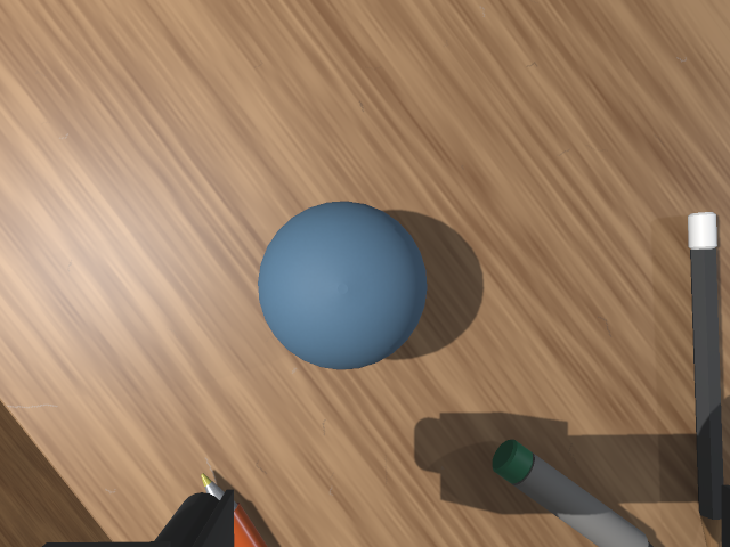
depth check: the marker at (565, 498) beyond the ball at (342, 285)? Return a boolean.
Answer: True
How far are the surface at (248, 129) and the pencil at (706, 372) from each other, in inches?
Answer: Approx. 8.0 in.
Work out how far the pencil at (706, 372) is from the camera's viewpoint. Give it in inches.
Answer: Approx. 8.0 in.
The surface at (274, 316) is how far from the camera, in inches?
Answer: Approx. 6.3 in.
Calculate the distance from the marker at (565, 498) to the ball at (342, 285). Give it in inches.
Answer: Approx. 4.9 in.
Please tell me the depth of the surface at (527, 406) as seen from the camera. Give it in inches.
Answer: Approx. 8.2 in.
Estimate the distance from the camera to the surface at (439, 414). Give it in inches.
Answer: Approx. 8.2 in.
